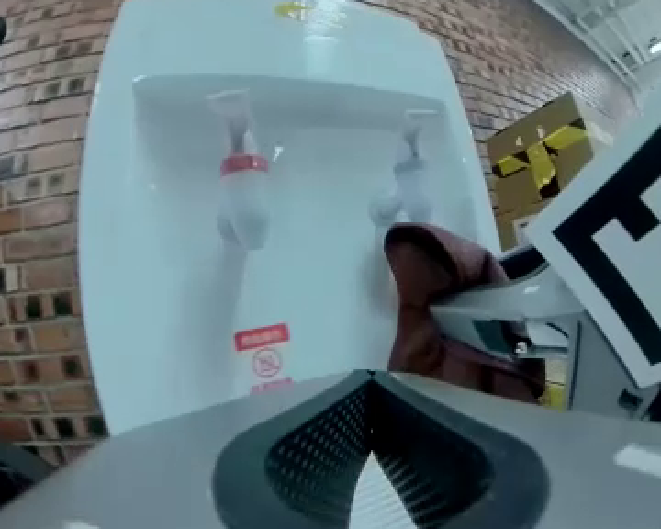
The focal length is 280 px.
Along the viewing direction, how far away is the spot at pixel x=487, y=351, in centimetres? 13.2
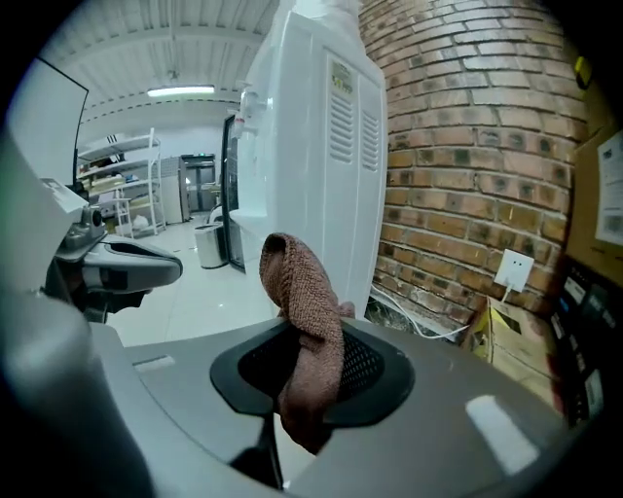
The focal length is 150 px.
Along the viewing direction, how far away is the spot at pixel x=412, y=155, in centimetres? 35.6
